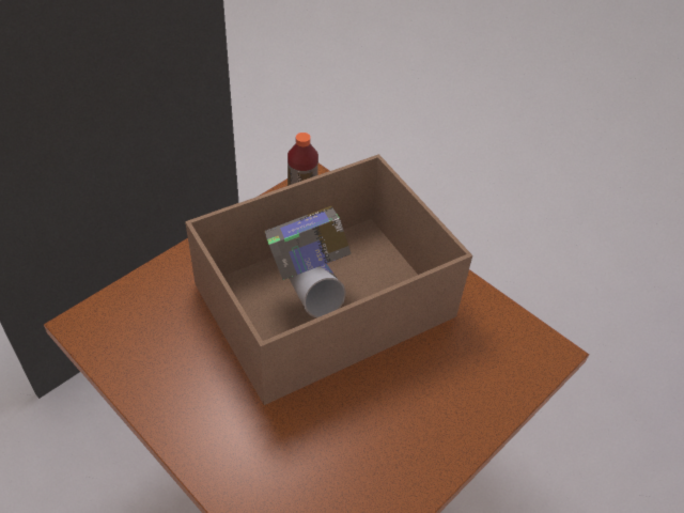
**Check: the bottle at (301,159) nearer than 10 feet to camera? Format: JSON**
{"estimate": true}

**What's the camera depth reading for the surface at (285,264)? I need it in feet. Format: JSON**
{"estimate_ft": 4.1}

**What depth does the camera see the cup at (321,293) at? I need it in feet. Format: JSON**
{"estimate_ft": 4.3}

**What depth does the camera see the box at (308,243) at? I need it in feet. Format: JSON**
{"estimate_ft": 4.1}

**Any idea how far the cup at (321,293) is from the box at (308,243)? I need it in feet. Format: JSON**
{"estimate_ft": 0.4}

**Estimate, in the real 3D scene, the distance from the surface at (413,317) to the bottle at (301,159). I need it in feet. Format: JSON**
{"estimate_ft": 1.4}

**Say the depth of the surface at (183,226). I need it in feet. Format: JSON**
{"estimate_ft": 6.4}

